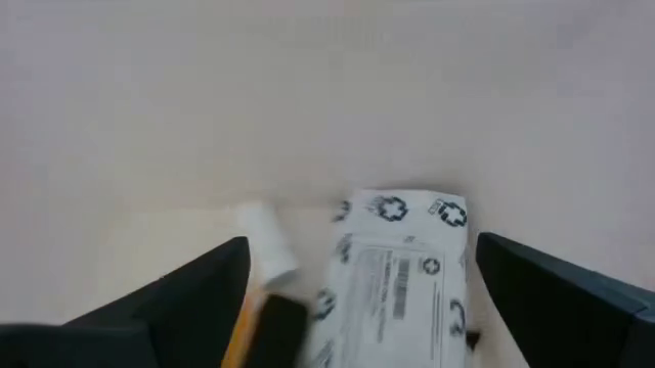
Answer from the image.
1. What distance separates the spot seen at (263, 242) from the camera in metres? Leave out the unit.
0.342
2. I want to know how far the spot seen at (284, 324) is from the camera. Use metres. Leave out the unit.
0.298
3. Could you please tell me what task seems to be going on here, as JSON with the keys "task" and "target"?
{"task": "positioning the gripper, apparently to pick up an item", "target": "white wrapped package with a printed label"}
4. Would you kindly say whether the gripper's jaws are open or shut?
Open, with a gap between them
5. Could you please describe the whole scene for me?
Two dark gripper fingers reach in from the lower left and lower right over a pale, plain surface. Between them is a white wrapped package with dark printed symbols, a barcode and small text. Beside it are a blurry white cylindrical item and something orange and black, partly hidden by the left finger or cut off by the frame.
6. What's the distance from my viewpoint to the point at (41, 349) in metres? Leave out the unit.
0.039
